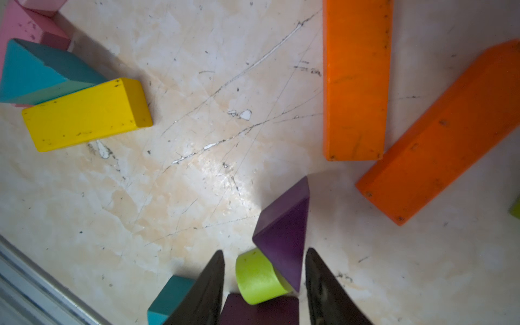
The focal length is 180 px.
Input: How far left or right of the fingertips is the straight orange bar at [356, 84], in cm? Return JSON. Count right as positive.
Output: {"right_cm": 5.0}
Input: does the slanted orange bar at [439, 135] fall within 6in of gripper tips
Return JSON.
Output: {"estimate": true}
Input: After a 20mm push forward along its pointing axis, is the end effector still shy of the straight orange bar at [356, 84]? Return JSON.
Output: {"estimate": true}
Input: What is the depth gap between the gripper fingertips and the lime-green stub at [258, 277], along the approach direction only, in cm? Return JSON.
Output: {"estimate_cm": 1.8}
